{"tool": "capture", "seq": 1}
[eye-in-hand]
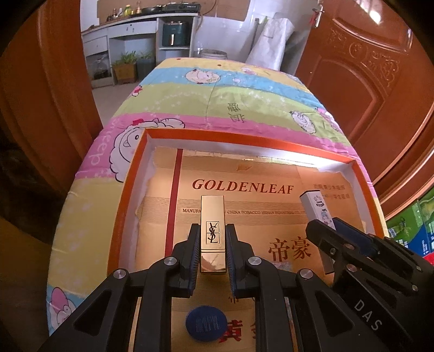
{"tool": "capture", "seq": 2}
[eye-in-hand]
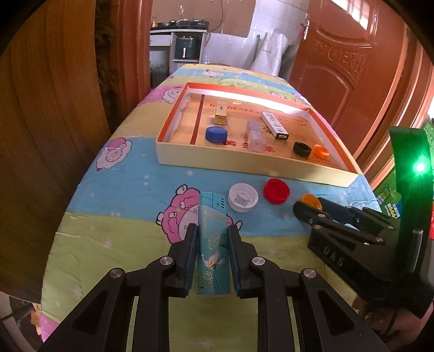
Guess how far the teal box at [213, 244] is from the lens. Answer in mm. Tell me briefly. Depth: 115 mm.
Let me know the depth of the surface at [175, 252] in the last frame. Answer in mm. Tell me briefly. Depth: 89 mm.
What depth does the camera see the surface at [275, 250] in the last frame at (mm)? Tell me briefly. Roughly 146 mm from the viewpoint.
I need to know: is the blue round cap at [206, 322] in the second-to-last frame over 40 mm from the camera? yes
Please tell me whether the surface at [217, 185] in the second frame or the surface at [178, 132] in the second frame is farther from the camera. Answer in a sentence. The surface at [178, 132] in the second frame is further away.
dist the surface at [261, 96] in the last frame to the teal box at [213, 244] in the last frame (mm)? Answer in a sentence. My estimate is 341 mm.
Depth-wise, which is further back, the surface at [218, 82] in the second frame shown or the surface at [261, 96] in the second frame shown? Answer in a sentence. The more distant is the surface at [218, 82] in the second frame shown.
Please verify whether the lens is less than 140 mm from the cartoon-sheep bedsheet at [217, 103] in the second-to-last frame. no
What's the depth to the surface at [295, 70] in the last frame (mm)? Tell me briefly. 908 mm or so.
